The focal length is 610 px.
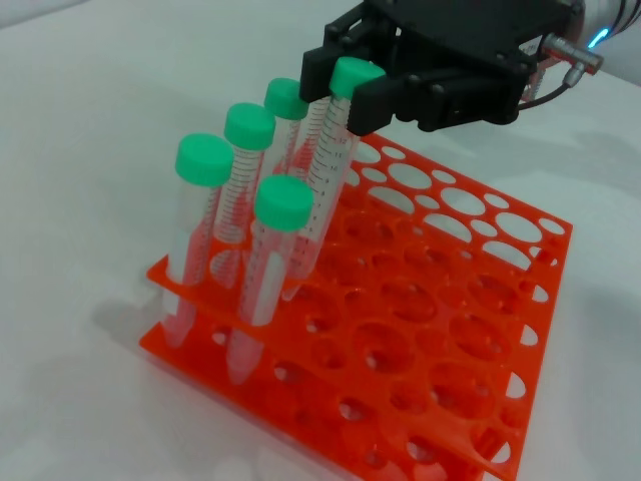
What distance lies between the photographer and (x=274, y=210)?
8.14 inches

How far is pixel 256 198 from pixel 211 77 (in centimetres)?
33.1

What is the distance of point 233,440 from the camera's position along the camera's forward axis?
26.5 centimetres

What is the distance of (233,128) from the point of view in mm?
243

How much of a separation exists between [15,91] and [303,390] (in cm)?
29.5

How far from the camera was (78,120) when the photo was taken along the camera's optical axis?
0.414 metres

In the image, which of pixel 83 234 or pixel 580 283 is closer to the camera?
pixel 83 234

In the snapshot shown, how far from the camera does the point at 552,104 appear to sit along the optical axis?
677mm

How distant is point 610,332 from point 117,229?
31.0 centimetres

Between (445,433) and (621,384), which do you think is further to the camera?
(621,384)

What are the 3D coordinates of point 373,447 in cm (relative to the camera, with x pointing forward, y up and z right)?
(27.1, -9.0, 2.6)

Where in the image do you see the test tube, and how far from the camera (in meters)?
[323, 191], 0.258 meters

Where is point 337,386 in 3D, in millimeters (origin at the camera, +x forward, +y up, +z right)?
(235, -55, 9)

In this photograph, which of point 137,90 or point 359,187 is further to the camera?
point 137,90

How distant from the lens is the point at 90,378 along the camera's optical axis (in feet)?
0.885

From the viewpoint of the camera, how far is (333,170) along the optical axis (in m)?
0.254

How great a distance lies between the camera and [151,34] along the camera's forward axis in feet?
1.777

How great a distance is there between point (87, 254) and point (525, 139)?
42.8cm
